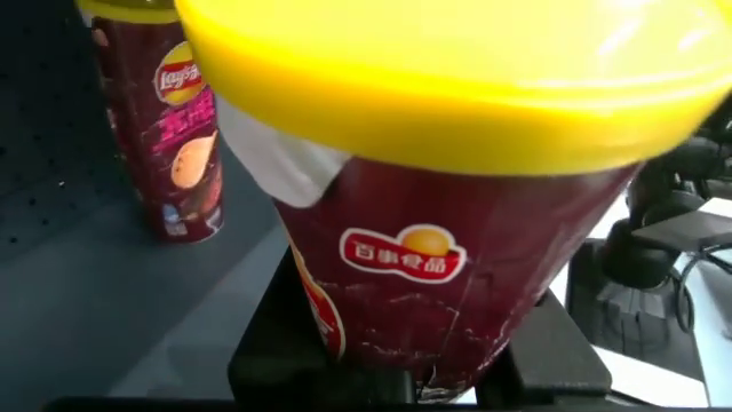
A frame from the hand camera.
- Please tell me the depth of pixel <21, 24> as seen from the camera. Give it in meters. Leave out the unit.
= 0.255
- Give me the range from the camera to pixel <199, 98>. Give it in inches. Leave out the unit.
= 11.0
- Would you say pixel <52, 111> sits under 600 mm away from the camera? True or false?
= true
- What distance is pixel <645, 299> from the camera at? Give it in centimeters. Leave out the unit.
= 51.5
